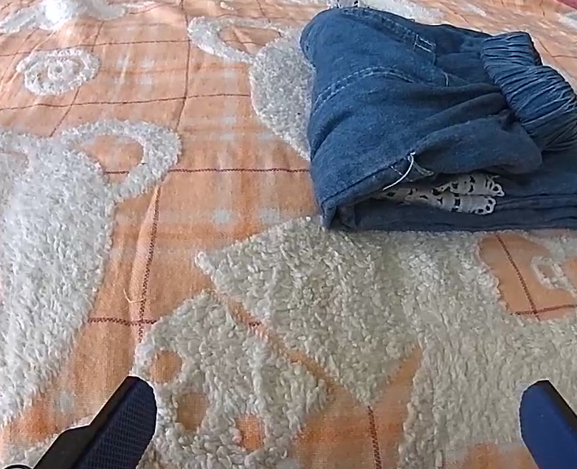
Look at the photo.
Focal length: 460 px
The z-distance from the camera to the spot at (113, 424) is 3.4 in.
Along the camera's viewing axis, the spot at (404, 71) is 7.6 in out.
As for the spot at (423, 387) and the spot at (101, 123), the farther away is the spot at (101, 123).
A straight line from the spot at (404, 71) to the spot at (113, 424) would be 7.1 in long.
